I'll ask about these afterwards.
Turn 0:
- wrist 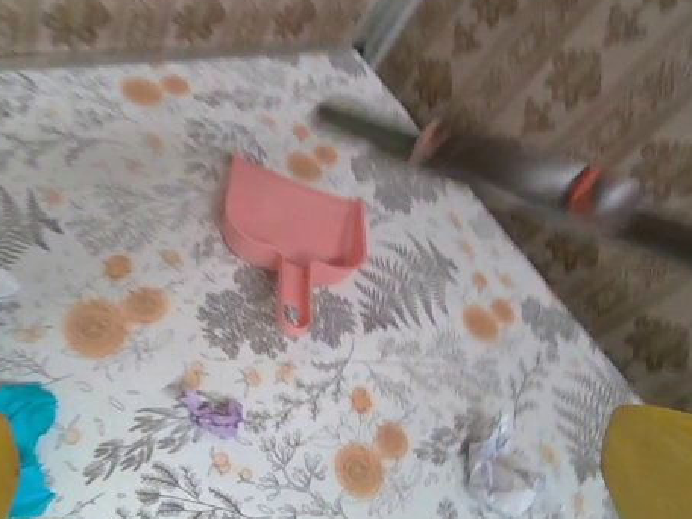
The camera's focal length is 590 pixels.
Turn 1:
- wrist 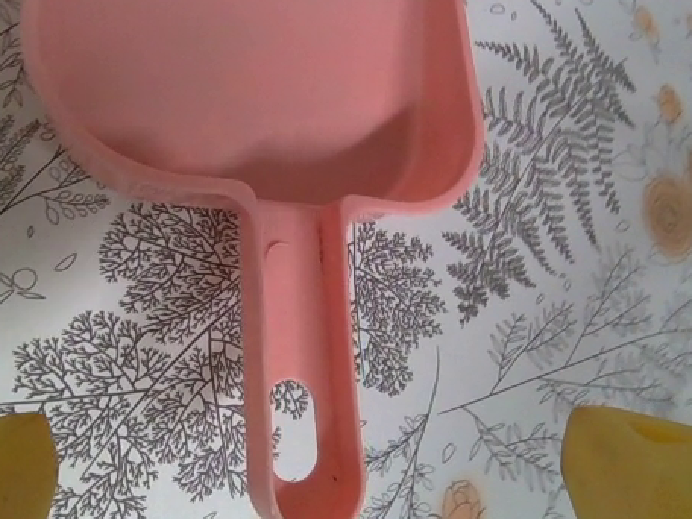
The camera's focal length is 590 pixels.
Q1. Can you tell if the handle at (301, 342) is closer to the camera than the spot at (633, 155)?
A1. Yes.

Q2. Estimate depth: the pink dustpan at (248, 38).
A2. 18.4 cm.

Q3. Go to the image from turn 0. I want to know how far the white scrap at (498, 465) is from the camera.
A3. 48.9 cm.

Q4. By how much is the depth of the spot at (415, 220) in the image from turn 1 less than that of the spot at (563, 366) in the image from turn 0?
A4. 41.5 cm.

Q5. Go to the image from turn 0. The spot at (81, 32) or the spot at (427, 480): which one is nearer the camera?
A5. The spot at (427, 480).

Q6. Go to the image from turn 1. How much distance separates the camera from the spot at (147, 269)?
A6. 16.2 cm.

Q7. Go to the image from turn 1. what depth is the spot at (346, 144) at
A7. 19.8 cm.

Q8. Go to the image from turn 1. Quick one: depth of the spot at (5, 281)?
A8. 14.3 cm.

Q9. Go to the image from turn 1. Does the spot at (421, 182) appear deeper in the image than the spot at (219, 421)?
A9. Yes.

